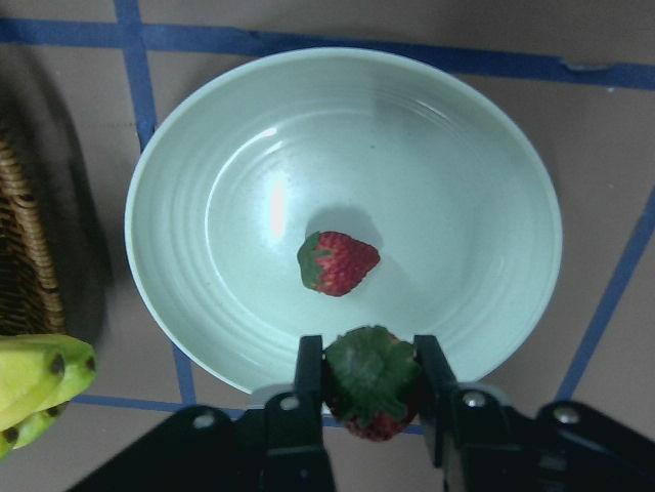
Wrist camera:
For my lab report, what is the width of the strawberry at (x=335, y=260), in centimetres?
Somewhere near 3.3 centimeters.

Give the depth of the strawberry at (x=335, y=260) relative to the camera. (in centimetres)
It's about 21.6 centimeters away.

